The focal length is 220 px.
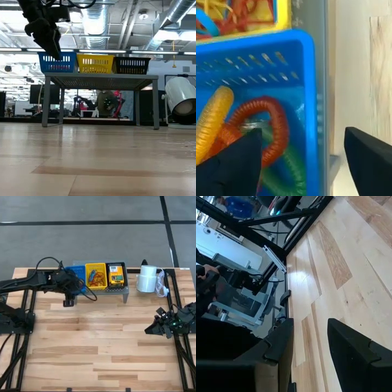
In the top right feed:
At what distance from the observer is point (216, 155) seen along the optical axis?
74 mm

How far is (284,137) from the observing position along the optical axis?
0.13 metres

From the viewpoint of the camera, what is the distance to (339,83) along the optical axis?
0.30m

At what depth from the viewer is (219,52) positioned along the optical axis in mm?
103

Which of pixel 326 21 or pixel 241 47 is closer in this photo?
pixel 241 47

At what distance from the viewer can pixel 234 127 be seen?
0.452 ft

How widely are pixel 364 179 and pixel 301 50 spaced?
0.190 ft

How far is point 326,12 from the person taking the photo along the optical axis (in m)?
0.16

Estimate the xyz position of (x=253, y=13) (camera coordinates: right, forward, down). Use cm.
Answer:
(-3.0, 16.4, -6.3)

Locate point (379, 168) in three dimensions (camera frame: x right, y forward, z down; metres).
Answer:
(0.029, 0.076, 0.024)

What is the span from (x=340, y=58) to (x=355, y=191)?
6.68 inches

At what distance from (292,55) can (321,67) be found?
1.85 inches

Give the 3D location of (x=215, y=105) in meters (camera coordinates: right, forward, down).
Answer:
(-0.047, 0.134, 0.004)

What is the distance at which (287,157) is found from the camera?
12.9 centimetres

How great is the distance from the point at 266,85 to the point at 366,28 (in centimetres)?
20.9

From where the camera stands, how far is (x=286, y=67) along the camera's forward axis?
0.12 m

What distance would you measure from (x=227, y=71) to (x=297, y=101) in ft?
0.16

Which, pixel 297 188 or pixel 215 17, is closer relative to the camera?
pixel 297 188

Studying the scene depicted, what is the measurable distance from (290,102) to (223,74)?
45 millimetres

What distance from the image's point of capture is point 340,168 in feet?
0.93

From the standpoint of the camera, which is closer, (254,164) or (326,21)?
(254,164)

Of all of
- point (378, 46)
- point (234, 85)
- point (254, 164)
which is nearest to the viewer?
point (254, 164)

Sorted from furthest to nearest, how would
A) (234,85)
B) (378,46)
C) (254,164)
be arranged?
1. (378,46)
2. (234,85)
3. (254,164)
